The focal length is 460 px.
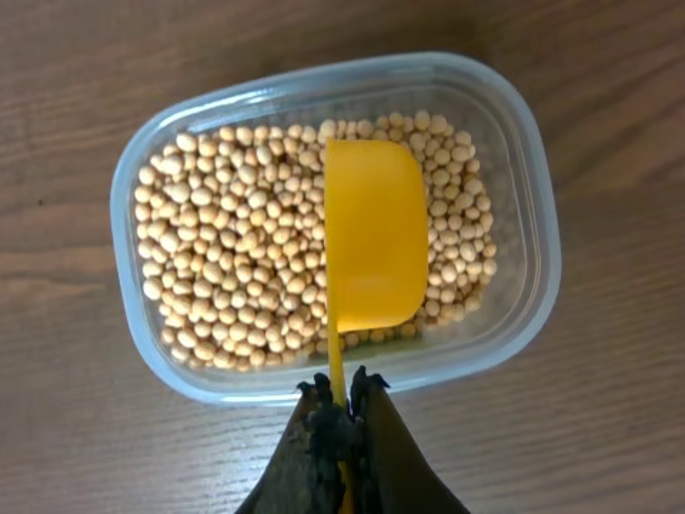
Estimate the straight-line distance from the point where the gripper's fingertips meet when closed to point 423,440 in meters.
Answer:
0.160

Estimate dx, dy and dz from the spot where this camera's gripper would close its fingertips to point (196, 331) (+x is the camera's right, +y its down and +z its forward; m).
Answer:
(-0.052, -0.006, 0.078)

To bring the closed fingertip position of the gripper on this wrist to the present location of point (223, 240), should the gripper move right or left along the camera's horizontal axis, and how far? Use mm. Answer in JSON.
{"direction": "left", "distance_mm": 43}

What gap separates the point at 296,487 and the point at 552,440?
8.32 inches

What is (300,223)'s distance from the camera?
18.8 cm

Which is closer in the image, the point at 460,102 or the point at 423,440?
the point at 460,102

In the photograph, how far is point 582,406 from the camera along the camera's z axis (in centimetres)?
23.1

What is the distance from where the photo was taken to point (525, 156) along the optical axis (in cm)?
16.2

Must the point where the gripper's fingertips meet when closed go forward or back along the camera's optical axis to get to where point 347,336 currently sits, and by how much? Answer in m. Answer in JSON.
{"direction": "forward", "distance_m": 0.090}

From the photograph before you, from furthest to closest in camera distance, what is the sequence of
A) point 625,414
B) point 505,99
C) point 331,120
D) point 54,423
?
point 54,423 > point 625,414 > point 331,120 > point 505,99

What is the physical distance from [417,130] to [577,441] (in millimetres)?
172

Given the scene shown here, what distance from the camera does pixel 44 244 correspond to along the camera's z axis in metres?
0.250

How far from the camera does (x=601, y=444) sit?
231 millimetres

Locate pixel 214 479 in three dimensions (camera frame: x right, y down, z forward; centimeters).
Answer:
(-6.8, 11.8, 24.5)

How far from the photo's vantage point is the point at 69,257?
0.250 meters

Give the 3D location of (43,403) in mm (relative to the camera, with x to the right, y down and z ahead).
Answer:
(-166, 81, 251)

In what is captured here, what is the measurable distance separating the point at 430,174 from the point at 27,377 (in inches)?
9.53

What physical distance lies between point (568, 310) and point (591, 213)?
0.049 m

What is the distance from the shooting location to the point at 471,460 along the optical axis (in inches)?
9.26

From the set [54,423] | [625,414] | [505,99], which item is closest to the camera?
[505,99]

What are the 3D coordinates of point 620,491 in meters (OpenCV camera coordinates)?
(0.137, 0.116, 0.230)

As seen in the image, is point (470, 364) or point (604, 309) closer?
point (470, 364)

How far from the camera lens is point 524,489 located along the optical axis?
0.766ft

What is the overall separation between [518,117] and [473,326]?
0.257 ft

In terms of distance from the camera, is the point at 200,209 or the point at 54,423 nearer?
the point at 200,209

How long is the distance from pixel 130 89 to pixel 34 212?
8.7 cm

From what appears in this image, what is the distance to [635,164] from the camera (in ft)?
0.753
